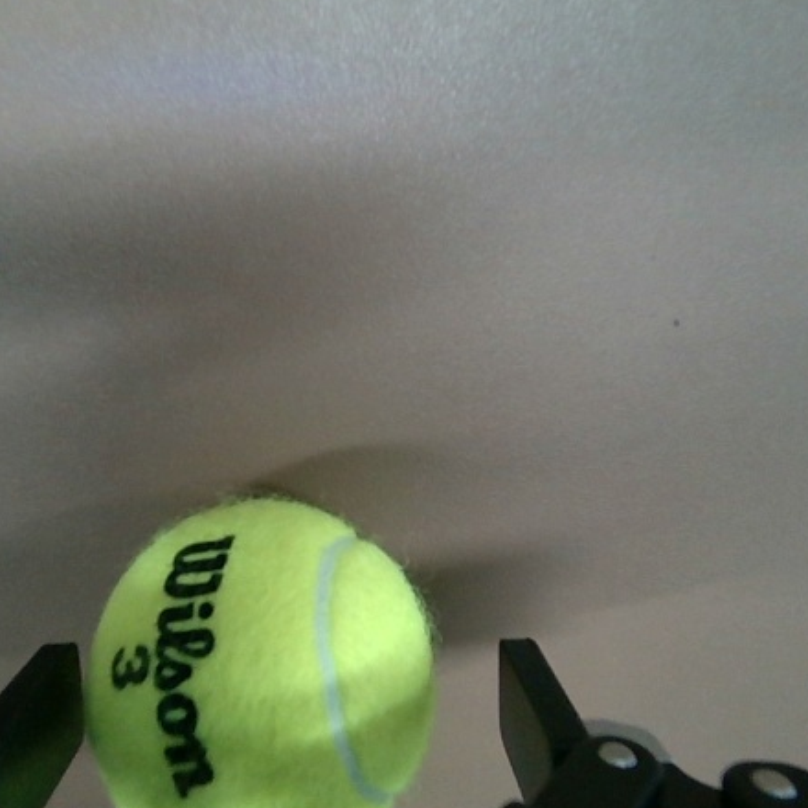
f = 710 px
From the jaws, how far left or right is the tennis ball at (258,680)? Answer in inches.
0.1 in left.
